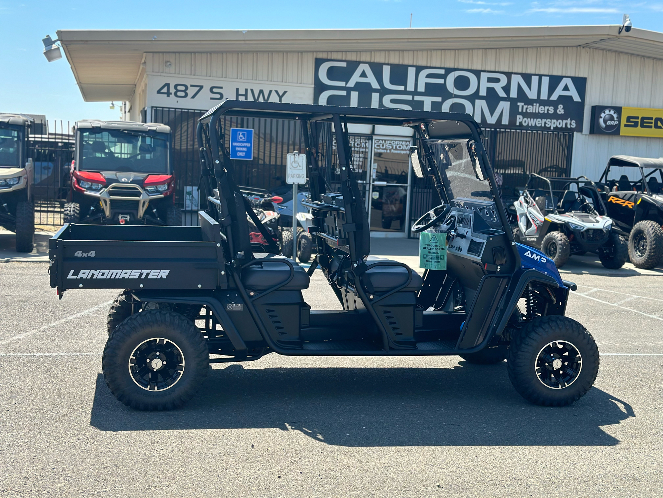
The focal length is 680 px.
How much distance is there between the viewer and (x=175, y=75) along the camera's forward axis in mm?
16156

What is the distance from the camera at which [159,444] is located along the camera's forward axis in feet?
13.3

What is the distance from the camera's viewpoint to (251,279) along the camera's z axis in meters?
4.75

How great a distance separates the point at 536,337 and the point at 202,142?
2.87 meters

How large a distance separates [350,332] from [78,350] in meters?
2.59

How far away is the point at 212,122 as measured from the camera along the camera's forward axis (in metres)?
4.61

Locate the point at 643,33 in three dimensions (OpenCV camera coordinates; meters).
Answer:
(7.83, -5.41, 16.98)

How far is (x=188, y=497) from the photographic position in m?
3.44

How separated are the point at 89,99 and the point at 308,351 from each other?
104 ft

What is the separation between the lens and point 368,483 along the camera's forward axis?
367 centimetres

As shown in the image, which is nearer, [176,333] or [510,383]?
[176,333]

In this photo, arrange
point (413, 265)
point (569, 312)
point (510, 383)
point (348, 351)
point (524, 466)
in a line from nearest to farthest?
point (524, 466) → point (348, 351) → point (510, 383) → point (569, 312) → point (413, 265)

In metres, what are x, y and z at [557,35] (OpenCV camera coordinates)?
(5.65, -5.32, 16.92)

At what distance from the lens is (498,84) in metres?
17.9

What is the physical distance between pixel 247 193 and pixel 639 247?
7.89 m

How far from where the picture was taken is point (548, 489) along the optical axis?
145 inches

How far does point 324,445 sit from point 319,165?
2.31m

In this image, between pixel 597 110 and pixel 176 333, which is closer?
pixel 176 333

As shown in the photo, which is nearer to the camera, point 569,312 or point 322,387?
point 322,387

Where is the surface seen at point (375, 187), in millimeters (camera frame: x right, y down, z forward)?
(1119, -1558, 17203)

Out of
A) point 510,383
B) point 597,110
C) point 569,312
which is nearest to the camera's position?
point 510,383

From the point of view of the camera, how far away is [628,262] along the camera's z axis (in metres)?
14.6

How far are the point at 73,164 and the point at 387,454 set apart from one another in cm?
1047
